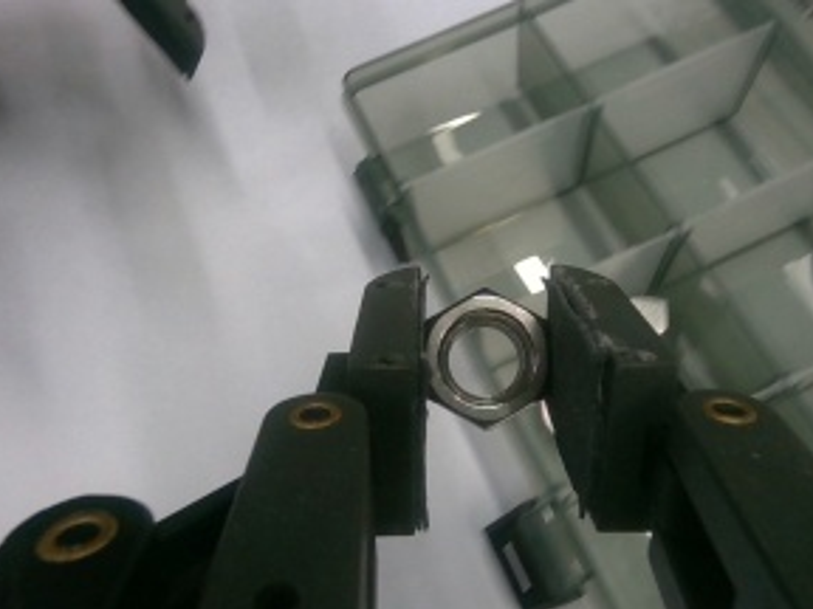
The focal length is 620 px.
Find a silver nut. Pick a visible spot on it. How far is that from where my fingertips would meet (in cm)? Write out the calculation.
Where the fingertips would meet: at (490, 373), depth ~ 11.2 cm
Silver nut: at (481, 311), depth ~ 9.5 cm
Forward = object depth - fingertip depth = 9.5 - 11.2 = -1.7 cm
Right of the fingertips ~ -0.3 cm
Down from the fingertips ~ -1.1 cm
Straight-line distance = sqrt(forward**2 + right**2 + down**2) = sqrt((-1.7)**2 + (-0.3)**2 + (-1.1)**2) = 2.0 cm
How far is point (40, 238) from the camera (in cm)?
23.8
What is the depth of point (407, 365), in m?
0.077
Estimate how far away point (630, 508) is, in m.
0.081
